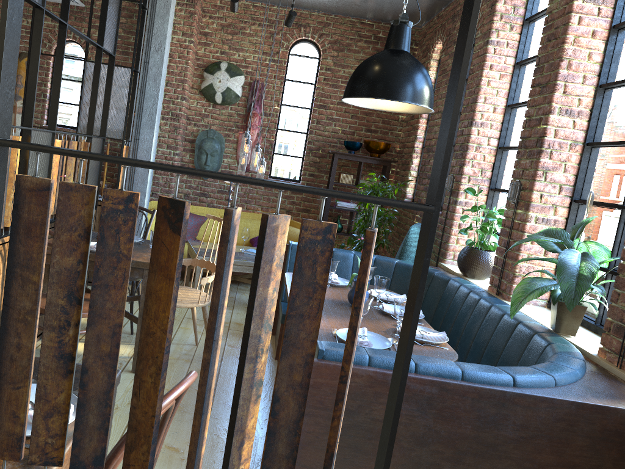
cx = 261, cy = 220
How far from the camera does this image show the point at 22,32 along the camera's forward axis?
21.7 ft

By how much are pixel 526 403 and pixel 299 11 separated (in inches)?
224

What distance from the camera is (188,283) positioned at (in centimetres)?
559

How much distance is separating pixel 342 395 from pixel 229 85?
19.6ft

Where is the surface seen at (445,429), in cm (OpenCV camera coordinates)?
(66, 75, 192)

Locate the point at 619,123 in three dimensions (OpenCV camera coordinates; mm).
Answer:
(1991, -540, 2995)

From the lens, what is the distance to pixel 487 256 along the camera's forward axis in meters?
3.93

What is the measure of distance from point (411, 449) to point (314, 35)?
5589 millimetres

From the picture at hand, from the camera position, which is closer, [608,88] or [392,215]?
[608,88]

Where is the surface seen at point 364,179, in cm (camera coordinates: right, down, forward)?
(130, -52, 679)

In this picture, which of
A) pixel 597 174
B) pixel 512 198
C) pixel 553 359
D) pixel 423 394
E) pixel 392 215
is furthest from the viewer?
pixel 392 215

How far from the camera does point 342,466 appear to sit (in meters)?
1.94

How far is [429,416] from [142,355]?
1.36 metres

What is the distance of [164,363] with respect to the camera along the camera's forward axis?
2.98 feet

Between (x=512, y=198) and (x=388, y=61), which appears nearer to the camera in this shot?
(x=388, y=61)

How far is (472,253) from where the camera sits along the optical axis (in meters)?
3.96

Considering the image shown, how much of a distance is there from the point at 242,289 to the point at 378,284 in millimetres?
2866

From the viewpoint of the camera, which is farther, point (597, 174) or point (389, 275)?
point (389, 275)

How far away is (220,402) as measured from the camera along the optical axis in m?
3.18

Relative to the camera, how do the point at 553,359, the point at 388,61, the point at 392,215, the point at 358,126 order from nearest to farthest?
the point at 553,359 < the point at 388,61 < the point at 392,215 < the point at 358,126

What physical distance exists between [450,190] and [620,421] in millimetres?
2880

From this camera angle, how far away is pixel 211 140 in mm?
6657

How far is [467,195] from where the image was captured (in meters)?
4.48
